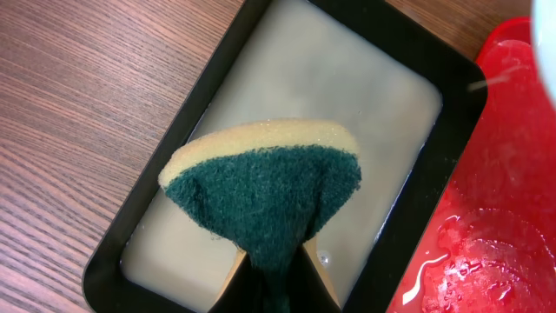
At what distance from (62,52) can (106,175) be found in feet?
0.307

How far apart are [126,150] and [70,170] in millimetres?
40

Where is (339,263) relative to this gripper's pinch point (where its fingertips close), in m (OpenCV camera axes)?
(0.050, 0.052, 0.131)

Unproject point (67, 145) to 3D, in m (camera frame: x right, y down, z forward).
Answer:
(-0.151, -0.008, 0.200)

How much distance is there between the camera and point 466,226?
0.246 m

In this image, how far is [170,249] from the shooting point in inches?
8.15

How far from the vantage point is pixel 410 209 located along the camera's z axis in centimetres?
21.8

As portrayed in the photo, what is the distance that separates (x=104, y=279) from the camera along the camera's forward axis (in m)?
0.178

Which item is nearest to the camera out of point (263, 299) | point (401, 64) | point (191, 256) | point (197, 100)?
point (263, 299)

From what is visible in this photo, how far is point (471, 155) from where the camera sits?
24.8 centimetres

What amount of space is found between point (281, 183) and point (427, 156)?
0.200m

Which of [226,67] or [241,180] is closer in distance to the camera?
[241,180]

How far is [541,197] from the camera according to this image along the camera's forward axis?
0.847 ft

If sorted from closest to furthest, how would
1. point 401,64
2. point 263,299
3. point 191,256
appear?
point 263,299, point 191,256, point 401,64

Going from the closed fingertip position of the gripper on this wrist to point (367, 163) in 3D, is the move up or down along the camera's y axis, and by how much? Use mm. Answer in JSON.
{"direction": "up", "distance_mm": 29}

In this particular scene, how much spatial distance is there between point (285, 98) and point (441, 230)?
17.6 centimetres

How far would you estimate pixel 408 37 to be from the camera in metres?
0.214

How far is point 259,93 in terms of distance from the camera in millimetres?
220

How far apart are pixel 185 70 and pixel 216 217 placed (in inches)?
6.71

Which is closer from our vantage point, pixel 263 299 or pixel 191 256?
pixel 263 299

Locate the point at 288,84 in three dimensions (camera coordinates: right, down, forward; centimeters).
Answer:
(0.8, -5.7, 22.4)

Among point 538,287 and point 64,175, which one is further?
point 538,287

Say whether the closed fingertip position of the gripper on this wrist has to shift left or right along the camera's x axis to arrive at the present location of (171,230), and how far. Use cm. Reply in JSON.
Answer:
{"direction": "left", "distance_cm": 7.8}

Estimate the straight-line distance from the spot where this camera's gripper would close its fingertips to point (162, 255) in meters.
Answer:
0.144

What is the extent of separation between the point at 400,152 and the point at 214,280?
0.595 feet

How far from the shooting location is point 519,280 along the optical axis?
252mm

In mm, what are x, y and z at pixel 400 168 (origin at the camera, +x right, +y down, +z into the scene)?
(103, 9, 236)
